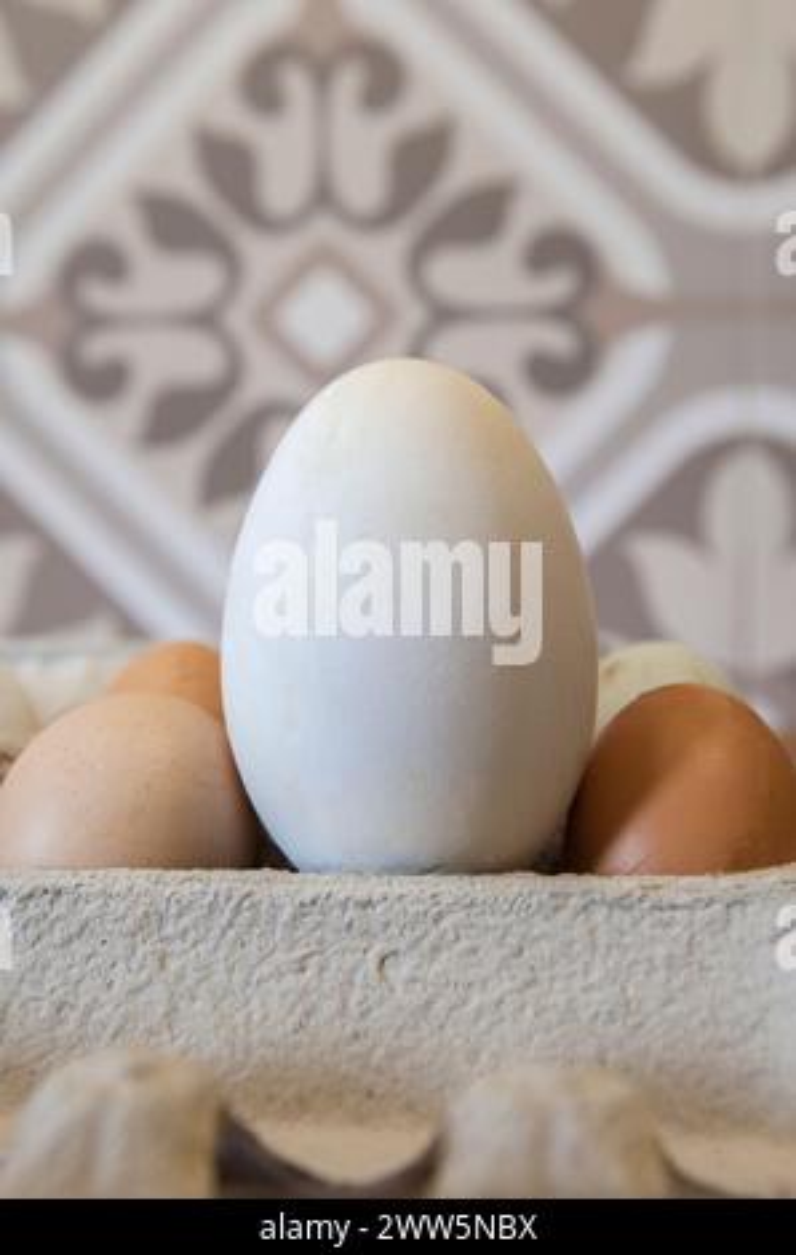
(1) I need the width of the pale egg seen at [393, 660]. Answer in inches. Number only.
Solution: 2.3
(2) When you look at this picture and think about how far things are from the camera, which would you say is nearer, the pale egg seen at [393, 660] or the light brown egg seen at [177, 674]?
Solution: pale egg
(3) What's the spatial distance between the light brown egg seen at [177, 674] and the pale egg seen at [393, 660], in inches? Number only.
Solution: 3.3
